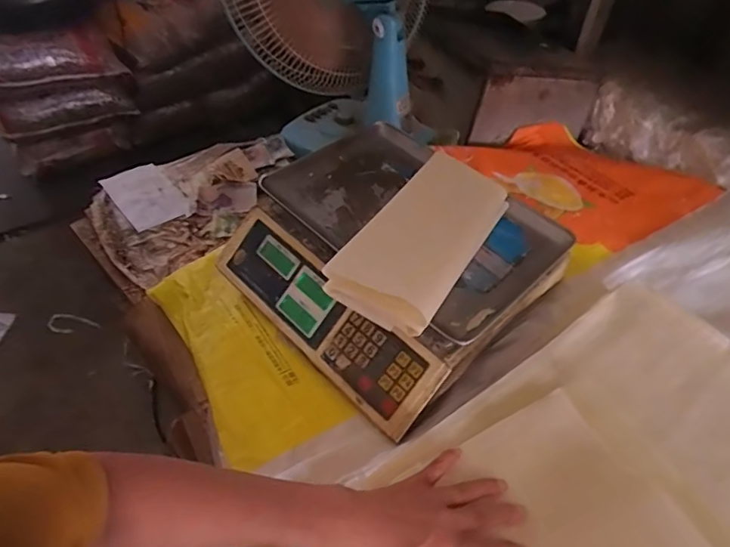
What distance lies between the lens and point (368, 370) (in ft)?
1.77

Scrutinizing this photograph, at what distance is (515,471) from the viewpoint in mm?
473

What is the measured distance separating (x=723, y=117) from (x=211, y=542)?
1.20 m

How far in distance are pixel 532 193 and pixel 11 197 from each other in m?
1.44

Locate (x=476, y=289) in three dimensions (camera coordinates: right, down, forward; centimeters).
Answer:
(12.5, 1.8, 56.0)

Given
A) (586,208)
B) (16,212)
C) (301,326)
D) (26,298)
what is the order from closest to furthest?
(301,326) → (586,208) → (26,298) → (16,212)

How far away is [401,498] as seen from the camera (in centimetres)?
40.8

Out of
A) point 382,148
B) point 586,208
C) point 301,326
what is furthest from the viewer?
point 586,208

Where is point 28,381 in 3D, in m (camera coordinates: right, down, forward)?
(-0.737, 0.237, 1.095)

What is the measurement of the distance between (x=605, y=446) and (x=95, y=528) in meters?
0.44

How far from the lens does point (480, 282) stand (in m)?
0.57

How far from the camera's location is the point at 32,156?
4.717 ft

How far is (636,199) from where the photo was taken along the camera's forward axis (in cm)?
79.9

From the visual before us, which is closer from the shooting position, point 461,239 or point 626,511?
point 626,511

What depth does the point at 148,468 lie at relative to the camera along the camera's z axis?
382mm

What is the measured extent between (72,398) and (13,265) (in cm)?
48.0

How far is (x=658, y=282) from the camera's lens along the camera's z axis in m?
0.67

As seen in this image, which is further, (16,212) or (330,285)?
(16,212)

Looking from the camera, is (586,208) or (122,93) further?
(122,93)

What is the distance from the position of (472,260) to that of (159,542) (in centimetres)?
40.2

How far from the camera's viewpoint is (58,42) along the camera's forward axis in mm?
1292

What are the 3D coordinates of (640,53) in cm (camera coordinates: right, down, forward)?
(58.8, -47.0, 106.8)

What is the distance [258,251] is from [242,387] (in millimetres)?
172
